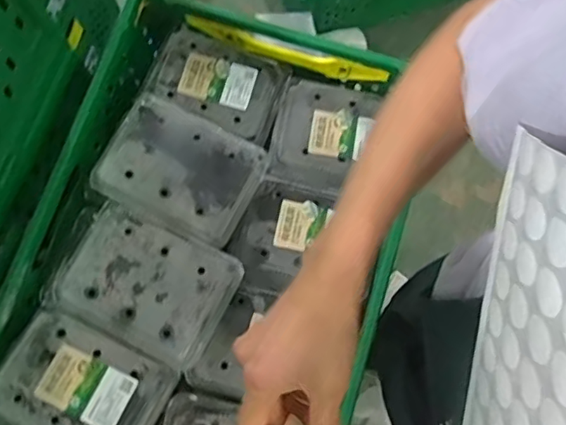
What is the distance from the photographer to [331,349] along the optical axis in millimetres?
335

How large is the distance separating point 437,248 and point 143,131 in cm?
93.9

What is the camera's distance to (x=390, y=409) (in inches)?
25.13

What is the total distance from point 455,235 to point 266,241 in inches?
32.50

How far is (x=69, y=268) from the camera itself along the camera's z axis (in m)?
0.597

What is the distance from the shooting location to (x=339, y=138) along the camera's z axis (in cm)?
67.5

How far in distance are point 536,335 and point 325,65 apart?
53.5 cm

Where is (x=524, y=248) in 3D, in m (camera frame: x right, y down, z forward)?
(0.108, 0.016, 0.248)

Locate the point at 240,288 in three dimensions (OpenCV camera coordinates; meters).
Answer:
(-0.049, 0.087, 0.636)

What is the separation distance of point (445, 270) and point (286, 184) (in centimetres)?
27.4

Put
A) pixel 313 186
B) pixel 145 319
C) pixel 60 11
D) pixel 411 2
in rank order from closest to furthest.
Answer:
pixel 145 319 → pixel 313 186 → pixel 60 11 → pixel 411 2

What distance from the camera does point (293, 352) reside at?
32.7 cm

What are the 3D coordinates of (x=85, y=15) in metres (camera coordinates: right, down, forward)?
(-0.426, -0.425, 1.195)

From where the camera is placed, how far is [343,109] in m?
0.680

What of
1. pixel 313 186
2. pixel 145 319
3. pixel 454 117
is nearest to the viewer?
pixel 454 117

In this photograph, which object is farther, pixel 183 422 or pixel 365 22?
pixel 365 22

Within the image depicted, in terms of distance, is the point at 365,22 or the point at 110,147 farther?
the point at 365,22

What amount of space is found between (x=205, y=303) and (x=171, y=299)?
3.6 centimetres

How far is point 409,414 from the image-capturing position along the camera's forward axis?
0.621 metres

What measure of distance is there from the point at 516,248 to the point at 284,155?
17.18 inches

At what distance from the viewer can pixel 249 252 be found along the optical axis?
2.161 feet

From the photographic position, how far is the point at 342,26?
143.3cm

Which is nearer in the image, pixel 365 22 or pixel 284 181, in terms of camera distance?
pixel 284 181
